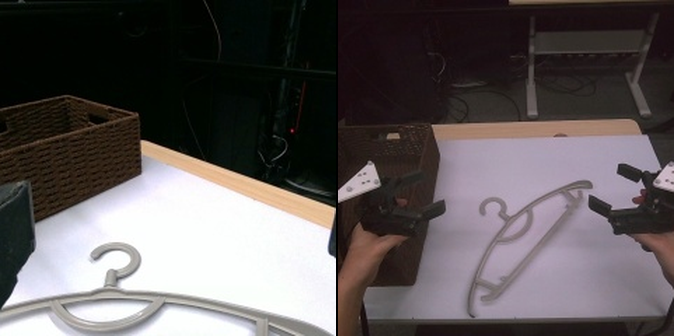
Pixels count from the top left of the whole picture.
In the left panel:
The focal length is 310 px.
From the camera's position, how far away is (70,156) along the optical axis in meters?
0.468

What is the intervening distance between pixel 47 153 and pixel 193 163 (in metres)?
0.343

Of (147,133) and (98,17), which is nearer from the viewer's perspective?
(98,17)

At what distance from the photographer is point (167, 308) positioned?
1.062 feet

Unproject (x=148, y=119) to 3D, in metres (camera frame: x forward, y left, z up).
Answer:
(1.479, 0.094, 0.235)

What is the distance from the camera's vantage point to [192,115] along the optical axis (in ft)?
5.422

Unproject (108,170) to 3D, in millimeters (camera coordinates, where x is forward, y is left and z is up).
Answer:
(532, 105, -4)

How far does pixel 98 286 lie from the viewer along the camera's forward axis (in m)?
0.351

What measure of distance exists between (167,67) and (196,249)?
42.77 inches

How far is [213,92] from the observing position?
1.582 meters

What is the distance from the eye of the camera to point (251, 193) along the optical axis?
569 millimetres

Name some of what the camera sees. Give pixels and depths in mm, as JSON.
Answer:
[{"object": "long basket", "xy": [30, 150], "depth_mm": 417}]

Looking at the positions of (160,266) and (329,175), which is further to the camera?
(329,175)

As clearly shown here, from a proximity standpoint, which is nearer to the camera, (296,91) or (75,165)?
(75,165)

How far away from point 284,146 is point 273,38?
58.6 centimetres

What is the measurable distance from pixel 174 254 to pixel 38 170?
0.748 feet

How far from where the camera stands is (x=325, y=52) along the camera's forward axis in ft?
4.850

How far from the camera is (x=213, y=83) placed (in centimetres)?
155.9
